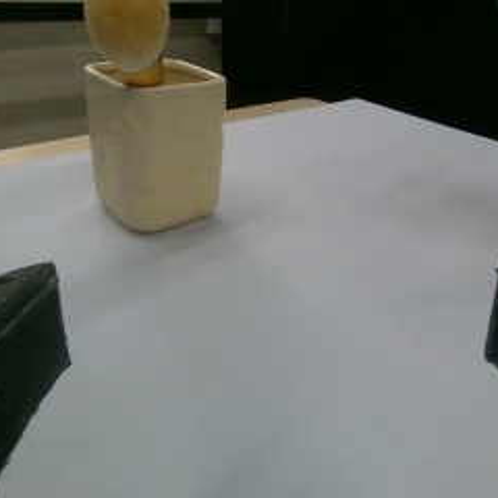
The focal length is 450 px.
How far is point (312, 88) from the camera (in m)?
1.505
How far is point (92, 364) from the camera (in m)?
0.230
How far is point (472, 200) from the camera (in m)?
0.435
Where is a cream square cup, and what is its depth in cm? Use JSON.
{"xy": [154, 123], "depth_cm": 28.8}
